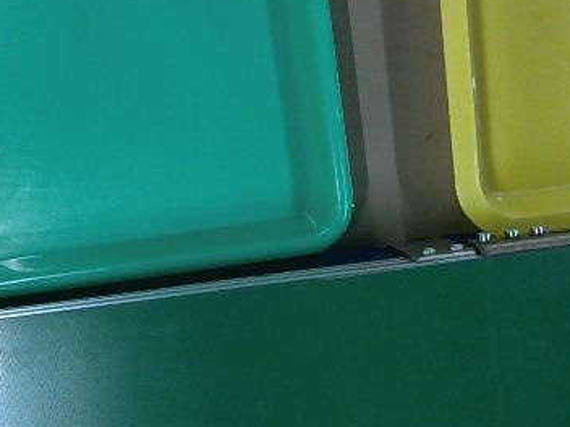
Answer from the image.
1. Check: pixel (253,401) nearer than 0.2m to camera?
no
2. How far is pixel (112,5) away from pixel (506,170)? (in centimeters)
~25.4cm
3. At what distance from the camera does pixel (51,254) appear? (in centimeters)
I'd say 45.3cm.
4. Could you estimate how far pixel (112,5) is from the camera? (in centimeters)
44.3cm from the camera.
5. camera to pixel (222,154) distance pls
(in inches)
17.9in or so.
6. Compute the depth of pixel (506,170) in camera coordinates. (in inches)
It's 18.4in away.
